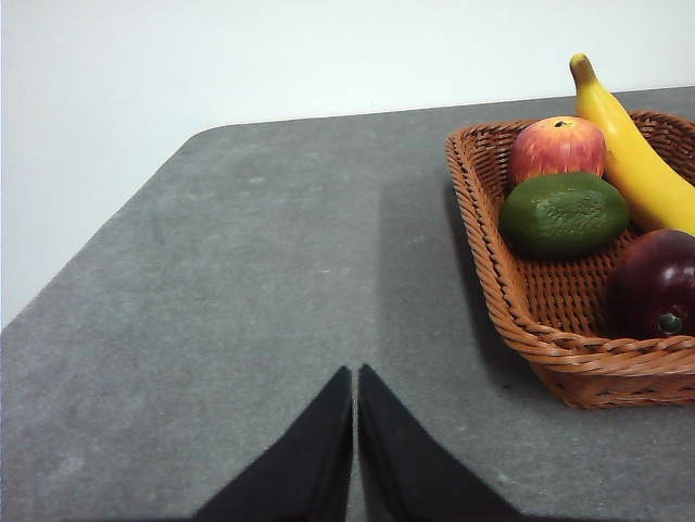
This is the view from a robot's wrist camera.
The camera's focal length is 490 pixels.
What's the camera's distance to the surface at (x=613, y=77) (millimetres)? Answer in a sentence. From the viewpoint of this photo, the surface at (x=613, y=77) is 680 millimetres away.
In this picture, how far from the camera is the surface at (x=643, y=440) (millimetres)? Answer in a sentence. The surface at (x=643, y=440) is at a depth of 231 millimetres.
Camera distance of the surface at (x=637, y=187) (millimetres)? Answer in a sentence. The surface at (x=637, y=187) lies at roughly 346 millimetres from the camera.
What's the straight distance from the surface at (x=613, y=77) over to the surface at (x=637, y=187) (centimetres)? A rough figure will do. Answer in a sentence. The vector from the surface at (x=613, y=77) to the surface at (x=637, y=187) has a length of 42 centimetres.
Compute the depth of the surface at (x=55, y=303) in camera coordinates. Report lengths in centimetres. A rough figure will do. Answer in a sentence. From the lens, the surface at (x=55, y=303) is about 37 centimetres away.
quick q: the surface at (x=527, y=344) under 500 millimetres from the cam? Yes
